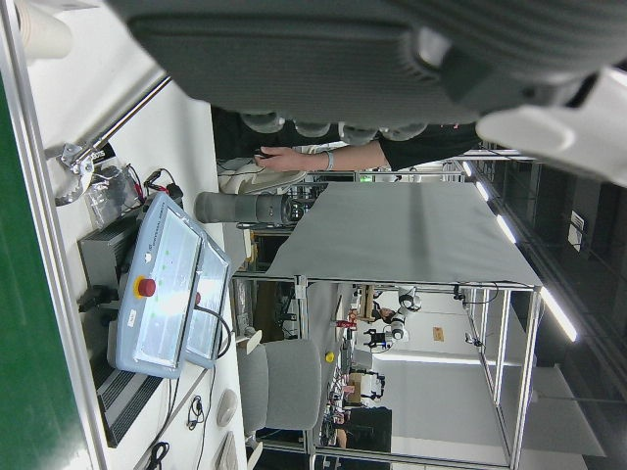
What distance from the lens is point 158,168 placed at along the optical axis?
92.5 centimetres

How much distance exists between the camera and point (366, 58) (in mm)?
80

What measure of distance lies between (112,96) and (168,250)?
28.0 cm

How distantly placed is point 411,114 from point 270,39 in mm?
36

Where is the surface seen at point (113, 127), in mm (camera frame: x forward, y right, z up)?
(731, -326, 170)

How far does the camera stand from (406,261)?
2185 mm

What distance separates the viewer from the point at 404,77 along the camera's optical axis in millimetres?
85

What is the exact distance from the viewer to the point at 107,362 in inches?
29.54

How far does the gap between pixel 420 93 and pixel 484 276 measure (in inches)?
83.40

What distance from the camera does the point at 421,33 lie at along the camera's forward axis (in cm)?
7.5

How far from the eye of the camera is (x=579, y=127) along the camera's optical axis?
90 millimetres

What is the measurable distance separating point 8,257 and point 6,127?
104 millimetres

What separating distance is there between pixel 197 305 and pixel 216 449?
529 millimetres

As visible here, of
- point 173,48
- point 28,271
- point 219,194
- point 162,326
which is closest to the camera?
point 173,48

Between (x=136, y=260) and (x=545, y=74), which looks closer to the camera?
(x=545, y=74)

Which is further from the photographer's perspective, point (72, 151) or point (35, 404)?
point (72, 151)

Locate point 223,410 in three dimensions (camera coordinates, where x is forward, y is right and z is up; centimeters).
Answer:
(128.1, -25.8, -50.3)

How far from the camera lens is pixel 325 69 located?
8.5cm

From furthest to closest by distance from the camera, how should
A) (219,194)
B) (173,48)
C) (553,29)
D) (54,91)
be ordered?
(219,194) → (54,91) → (173,48) → (553,29)

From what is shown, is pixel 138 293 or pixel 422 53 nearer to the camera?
pixel 422 53

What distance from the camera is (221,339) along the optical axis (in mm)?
1154

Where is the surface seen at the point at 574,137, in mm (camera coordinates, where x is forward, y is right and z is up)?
(91, 52, 19)

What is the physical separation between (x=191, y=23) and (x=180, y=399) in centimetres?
106.9
